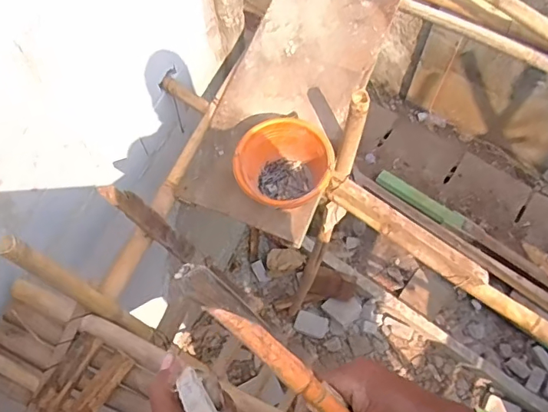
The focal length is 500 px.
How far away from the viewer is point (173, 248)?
155.7cm

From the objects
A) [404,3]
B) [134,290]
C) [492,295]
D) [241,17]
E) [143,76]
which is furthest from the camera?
[134,290]

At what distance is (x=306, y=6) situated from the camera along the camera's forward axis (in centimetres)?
181.6

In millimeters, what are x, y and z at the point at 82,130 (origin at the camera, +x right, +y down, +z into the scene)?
(-574, -227, 1501)

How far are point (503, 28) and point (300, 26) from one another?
28.03 inches

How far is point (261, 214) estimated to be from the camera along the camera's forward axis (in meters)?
1.502

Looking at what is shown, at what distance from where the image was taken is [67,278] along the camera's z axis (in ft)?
4.094

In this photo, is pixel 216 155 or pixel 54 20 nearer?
pixel 54 20

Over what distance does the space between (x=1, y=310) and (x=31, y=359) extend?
17.0 centimetres

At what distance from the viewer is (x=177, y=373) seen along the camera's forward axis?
422 mm

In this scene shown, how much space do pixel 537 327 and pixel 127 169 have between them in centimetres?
142.8

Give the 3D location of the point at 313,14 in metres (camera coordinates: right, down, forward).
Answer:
(0.141, -0.685, 1.793)

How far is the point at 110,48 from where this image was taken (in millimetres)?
1482

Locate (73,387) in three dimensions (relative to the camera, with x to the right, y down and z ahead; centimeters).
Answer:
(-51.1, 46.1, 127.6)

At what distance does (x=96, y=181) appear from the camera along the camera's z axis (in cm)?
165.6

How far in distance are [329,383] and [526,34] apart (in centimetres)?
170.5

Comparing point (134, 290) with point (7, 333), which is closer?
point (7, 333)

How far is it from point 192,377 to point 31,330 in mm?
1133

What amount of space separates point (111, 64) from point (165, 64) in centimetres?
32.1

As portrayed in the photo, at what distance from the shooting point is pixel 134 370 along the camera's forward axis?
1298 mm

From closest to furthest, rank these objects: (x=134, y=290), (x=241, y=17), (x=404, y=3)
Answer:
(x=404, y=3) → (x=241, y=17) → (x=134, y=290)

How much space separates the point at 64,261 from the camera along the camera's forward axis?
1.605 meters
